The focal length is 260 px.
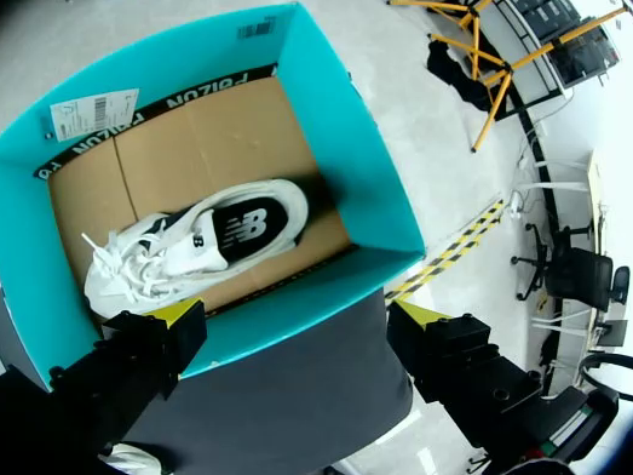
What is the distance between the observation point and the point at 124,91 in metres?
0.18

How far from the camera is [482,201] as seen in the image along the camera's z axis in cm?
151.2

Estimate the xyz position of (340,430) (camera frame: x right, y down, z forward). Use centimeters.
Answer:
(5.1, 35.6, 37.0)

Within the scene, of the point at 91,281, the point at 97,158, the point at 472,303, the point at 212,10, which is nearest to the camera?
the point at 91,281

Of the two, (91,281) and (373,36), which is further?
(373,36)

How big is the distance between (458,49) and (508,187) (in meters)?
1.25

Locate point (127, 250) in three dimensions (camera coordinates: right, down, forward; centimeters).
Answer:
(-18.6, 1.7, 20.4)

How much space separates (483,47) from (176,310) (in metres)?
2.83

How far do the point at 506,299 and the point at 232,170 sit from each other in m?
2.22

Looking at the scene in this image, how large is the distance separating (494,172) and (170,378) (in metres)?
2.12

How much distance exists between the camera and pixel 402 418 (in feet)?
1.35

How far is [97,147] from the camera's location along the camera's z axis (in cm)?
24.5

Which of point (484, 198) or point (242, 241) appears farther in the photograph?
point (484, 198)

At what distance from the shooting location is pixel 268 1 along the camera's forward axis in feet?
3.47

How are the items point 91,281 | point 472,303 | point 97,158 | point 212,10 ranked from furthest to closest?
point 472,303 > point 212,10 > point 97,158 > point 91,281

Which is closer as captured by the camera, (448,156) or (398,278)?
(398,278)

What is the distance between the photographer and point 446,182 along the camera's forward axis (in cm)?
140.0

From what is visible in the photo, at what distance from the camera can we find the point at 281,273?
0.33 meters

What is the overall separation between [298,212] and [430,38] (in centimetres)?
215.3

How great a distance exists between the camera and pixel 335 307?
0.629 ft

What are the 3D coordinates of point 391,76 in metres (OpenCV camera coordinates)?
(0.478, -0.959, 1.292)

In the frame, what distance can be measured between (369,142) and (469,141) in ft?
5.67

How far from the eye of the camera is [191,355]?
0.09 metres
